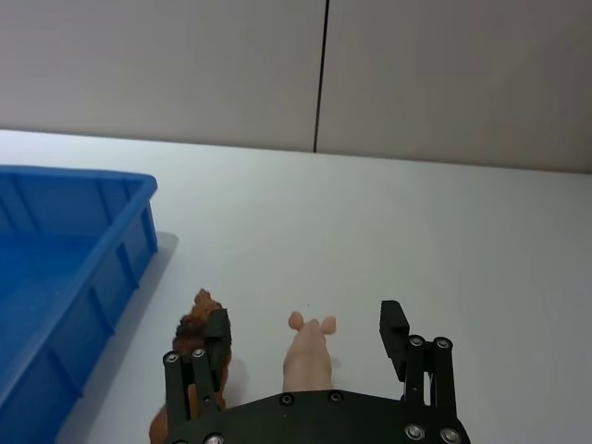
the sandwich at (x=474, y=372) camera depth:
Sandwich not visible.
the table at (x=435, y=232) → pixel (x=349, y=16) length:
10.7 inches.
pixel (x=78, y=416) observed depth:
8.7 inches.
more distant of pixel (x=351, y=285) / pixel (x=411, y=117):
Pixel (x=411, y=117).
